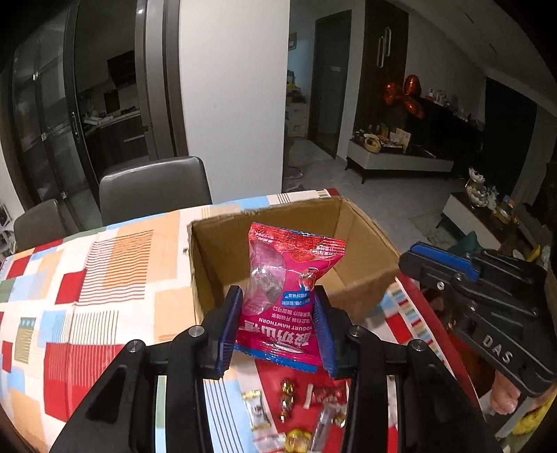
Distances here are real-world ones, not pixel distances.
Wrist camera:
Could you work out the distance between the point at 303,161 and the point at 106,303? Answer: 2.613 m
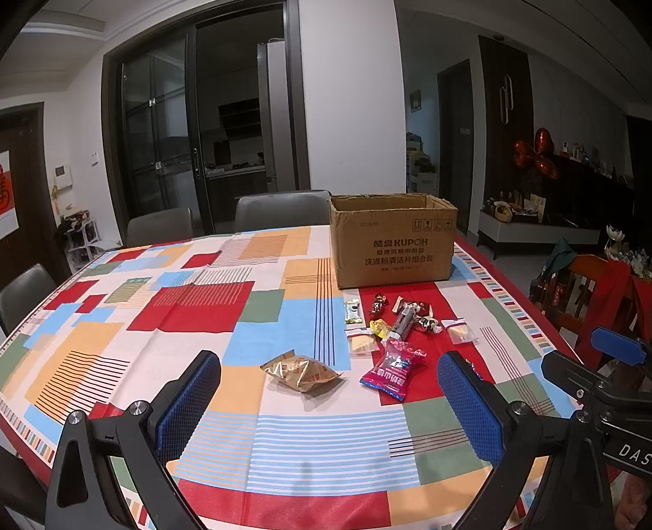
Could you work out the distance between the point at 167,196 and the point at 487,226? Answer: 2.858 m
